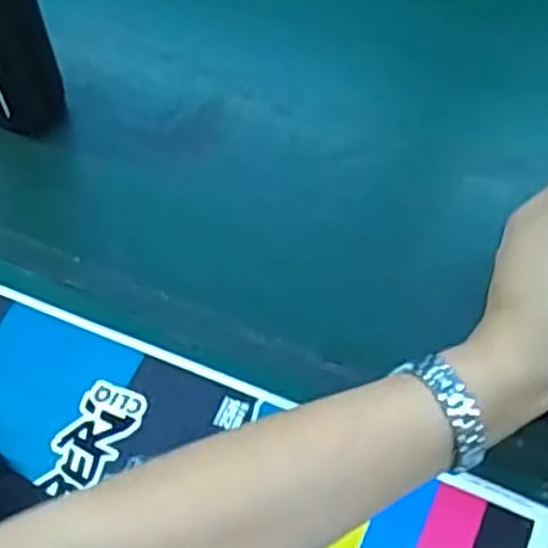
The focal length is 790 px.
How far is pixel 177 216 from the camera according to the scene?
544mm

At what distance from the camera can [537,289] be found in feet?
1.155

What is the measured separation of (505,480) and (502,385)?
10.6 cm

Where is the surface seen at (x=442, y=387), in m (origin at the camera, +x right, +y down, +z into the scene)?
(0.073, 0.050, 0.345)

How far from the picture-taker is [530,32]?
75.4cm

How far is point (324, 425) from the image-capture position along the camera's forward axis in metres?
0.335

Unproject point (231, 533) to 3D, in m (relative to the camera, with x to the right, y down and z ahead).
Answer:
(-0.017, 0.104, 0.304)

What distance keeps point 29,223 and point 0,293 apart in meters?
0.064

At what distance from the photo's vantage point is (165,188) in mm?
557

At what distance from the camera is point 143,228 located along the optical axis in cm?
53.8

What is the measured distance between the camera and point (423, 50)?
0.756 metres

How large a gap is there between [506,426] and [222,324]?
19.6 cm

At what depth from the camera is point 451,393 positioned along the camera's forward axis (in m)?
0.343

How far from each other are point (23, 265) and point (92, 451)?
0.140 metres

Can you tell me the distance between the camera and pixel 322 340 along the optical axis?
1.610 ft

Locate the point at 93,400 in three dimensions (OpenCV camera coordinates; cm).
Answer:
(-10.5, 7.4, 44.8)

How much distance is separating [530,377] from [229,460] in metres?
0.138
